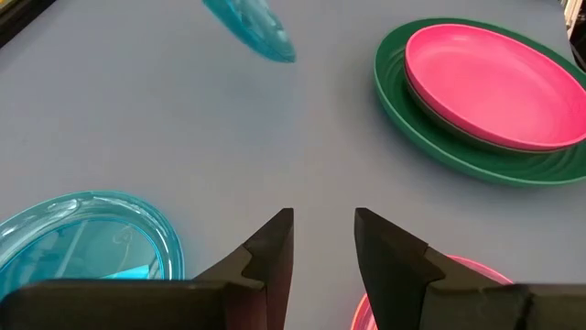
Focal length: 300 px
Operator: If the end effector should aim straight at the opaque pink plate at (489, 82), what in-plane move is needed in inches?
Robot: 8.4 to the right and 1.3 up
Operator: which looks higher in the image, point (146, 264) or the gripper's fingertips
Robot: the gripper's fingertips
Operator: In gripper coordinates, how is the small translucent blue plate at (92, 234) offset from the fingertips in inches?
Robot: 6.4 to the left, 2.6 down and 3.7 forward
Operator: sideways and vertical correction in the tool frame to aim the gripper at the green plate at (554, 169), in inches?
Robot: 9.0 to the right and 1.5 down
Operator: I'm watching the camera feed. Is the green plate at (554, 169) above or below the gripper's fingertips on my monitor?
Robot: above
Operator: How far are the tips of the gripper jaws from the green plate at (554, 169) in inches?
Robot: 11.1
